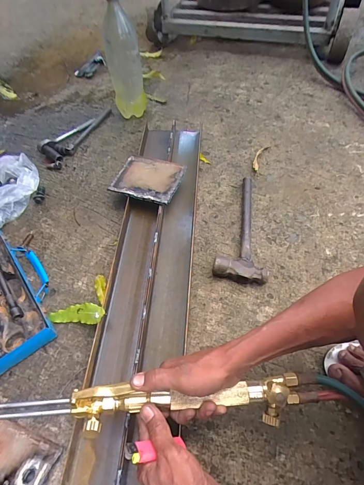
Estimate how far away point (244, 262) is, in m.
0.609
